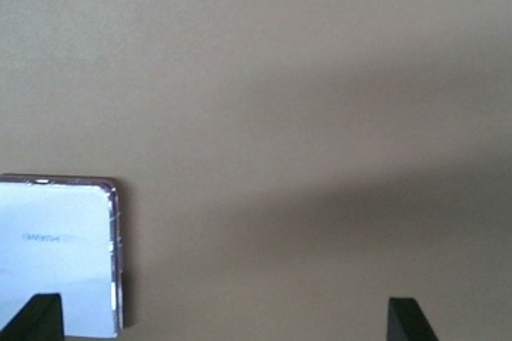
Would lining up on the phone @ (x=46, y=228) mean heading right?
no
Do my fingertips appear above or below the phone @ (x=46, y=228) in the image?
below
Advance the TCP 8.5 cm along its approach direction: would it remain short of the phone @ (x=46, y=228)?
yes
